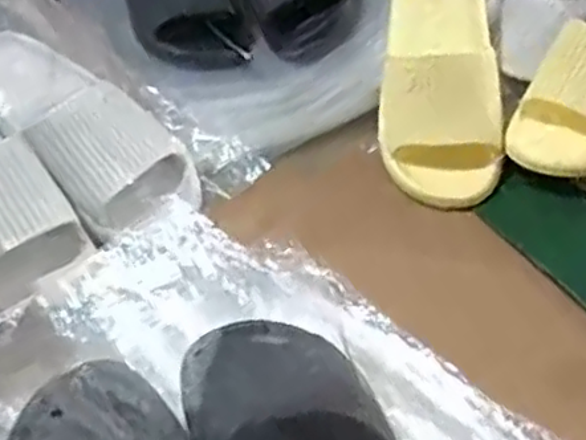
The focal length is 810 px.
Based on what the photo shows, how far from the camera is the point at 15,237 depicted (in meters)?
0.644

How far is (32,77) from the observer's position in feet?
2.517

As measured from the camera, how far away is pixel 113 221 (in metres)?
0.681

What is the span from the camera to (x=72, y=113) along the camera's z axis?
2.237ft

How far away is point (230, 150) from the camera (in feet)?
2.400

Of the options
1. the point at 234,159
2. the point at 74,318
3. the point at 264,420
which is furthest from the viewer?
the point at 234,159

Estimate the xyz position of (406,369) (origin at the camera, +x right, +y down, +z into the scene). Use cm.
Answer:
(7.7, 10.2, 55.7)

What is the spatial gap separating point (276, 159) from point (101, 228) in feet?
0.547

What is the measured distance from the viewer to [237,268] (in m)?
0.615

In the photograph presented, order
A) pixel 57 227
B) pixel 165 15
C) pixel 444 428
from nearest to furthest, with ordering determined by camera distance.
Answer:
pixel 444 428
pixel 57 227
pixel 165 15

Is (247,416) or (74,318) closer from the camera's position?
(247,416)

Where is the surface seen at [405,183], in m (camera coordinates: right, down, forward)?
(0.099, -0.032, 0.718)

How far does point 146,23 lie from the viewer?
88.1cm

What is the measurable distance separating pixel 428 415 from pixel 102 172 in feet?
1.104

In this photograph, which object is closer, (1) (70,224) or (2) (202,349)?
(2) (202,349)

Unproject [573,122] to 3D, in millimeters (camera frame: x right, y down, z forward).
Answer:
(235, -82, 681)

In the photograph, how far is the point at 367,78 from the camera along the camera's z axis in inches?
30.06

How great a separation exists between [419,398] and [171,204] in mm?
259

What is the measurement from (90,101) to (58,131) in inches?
1.67

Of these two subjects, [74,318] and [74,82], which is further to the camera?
[74,82]

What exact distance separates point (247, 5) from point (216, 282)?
1.282 ft

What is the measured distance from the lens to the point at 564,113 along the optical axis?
0.682m

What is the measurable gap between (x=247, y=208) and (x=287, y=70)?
0.184 m
